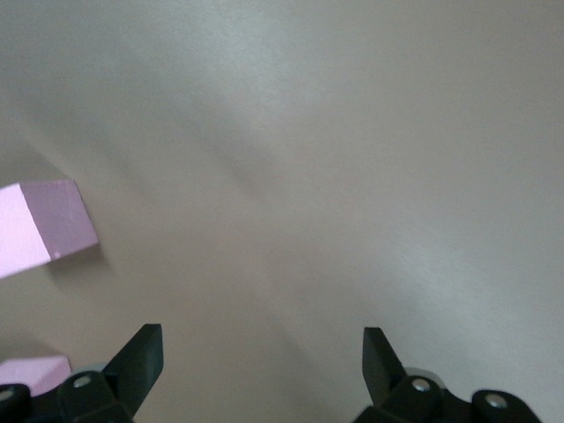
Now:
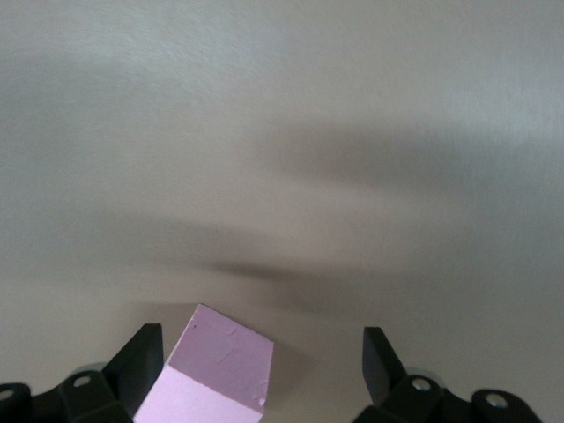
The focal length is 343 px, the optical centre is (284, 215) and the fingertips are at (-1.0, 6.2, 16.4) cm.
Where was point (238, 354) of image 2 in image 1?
[69, 224]
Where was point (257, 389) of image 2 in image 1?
[61, 247]
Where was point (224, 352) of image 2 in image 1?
[61, 215]
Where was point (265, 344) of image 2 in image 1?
[92, 236]
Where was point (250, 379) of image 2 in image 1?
[63, 241]
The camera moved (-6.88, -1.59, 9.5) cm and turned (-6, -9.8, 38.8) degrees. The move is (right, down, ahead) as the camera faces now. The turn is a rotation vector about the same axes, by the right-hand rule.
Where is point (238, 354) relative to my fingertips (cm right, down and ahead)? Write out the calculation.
Same point in image 1: (69, 224)
Lens distortion: small
Without the rotation = (69, 224) rotated by (6, 9.8, -38.8) degrees = (178, 294)
Parallax in x = 178 - 238 = -60 px
Pixels from centre = 178 - 284 = -106 px
Depth = (focal length · move right - pixels from centre · move ahead) / parallax = (343 · (-6.88) - (-106) · 9.5) / (-60) = (-2359.84 - (-1007)) / (-60) = -1352.84 / (-60) = 22.5 cm
Right of the camera = (x - centre x) · depth / focal length = (238 - 284) · 22.5 / 343 = -3.0 cm
Down from the camera = (y - centre y) · depth / focal length = (354 - 215) · 22.5 / 343 = 9.1 cm
From the fingertips = (right, down, depth) - fingertips = (-3.0, 9.1, 22.5) - (-1.0, 6.2, 16.4) = (-2.0, 2.9, 6.1) cm
Would closing now pinch that exact spot? no
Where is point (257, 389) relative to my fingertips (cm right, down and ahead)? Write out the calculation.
Same point in image 1: (61, 247)
Lens distortion: small
Without the rotation = (61, 247) rotated by (6, 9.8, -38.8) degrees = (186, 314)
Parallax in y = 314 - 389 = -75 px
Pixels from centre = 314 - 215 = 99 px
Depth = (focal length · move down - pixels from centre · move ahead) / parallax = (343 · (-1.59) - 99 · 9.5) / (-75) = (-545.37 - 940.5) / (-75) = -1485.87 / (-75) = 19.8 cm
Right of the camera = (x - centre x) · depth / focal length = (257 - 284) · 19.8 / 343 = -1.6 cm
Down from the camera = (y - centre y) · depth / focal length = (389 - 215) · 19.8 / 343 = 10.0 cm
From the fingertips = (right, down, depth) - fingertips = (-1.6, 10.0, 19.8) - (-1.0, 6.2, 16.4) = (-0.6, 3.8, 3.4) cm
Would closing now pinch that exact spot? no
